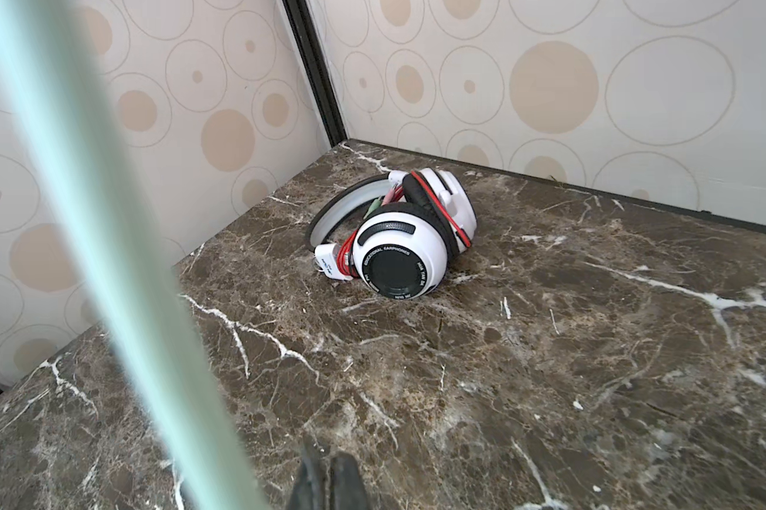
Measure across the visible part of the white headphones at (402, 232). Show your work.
Physical span ≈ 18.1 cm
Edges: (320, 269), (470, 203)
Span in the image = √((470 − 320)² + (269 − 203)²) = 164 px
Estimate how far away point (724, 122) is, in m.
0.369
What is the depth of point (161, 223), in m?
0.695
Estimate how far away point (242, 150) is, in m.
0.747
